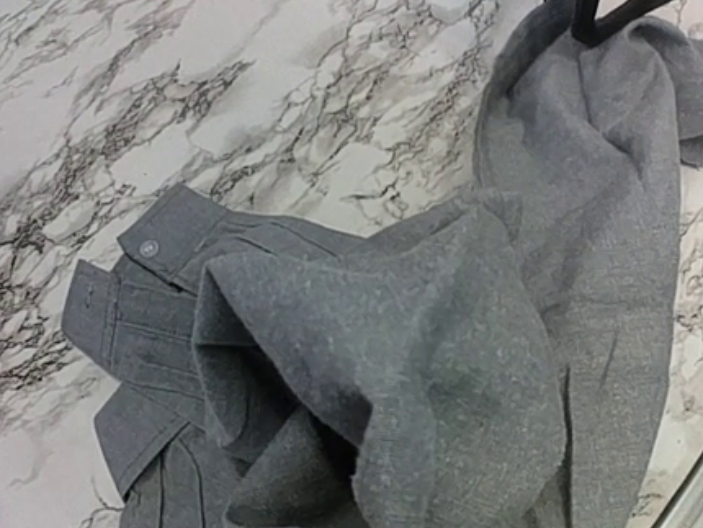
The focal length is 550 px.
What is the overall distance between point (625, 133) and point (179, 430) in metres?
0.294

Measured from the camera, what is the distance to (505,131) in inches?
11.96

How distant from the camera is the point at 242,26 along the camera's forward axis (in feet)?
1.265

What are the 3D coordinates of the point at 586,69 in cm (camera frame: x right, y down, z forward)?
(14.4, -12.2, 30.7)

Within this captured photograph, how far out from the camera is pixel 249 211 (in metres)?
0.321

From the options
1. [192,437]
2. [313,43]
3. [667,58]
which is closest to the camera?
[192,437]

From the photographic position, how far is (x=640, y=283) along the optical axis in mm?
253

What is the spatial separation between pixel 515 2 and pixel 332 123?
189 mm

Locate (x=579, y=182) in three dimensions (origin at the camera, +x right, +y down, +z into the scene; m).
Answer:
(0.124, -0.045, 0.280)

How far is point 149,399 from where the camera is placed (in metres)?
0.271

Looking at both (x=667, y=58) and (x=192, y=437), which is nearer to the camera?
(x=192, y=437)

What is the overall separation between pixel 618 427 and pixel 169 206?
0.272m

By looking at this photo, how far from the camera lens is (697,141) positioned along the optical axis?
0.330m

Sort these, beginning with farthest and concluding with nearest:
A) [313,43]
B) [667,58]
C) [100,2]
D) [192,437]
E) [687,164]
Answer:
[100,2], [313,43], [687,164], [667,58], [192,437]

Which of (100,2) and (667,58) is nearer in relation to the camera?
(667,58)

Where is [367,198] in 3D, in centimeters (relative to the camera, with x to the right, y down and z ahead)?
(0.9, -3.8, 32.1)

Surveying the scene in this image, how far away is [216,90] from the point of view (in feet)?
1.184

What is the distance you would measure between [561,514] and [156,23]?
1.396 ft

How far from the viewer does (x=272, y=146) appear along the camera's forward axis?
13.36 inches

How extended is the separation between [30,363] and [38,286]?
0.049 m

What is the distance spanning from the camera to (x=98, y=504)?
25.7cm

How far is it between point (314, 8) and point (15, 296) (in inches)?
11.56

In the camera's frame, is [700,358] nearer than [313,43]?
Yes
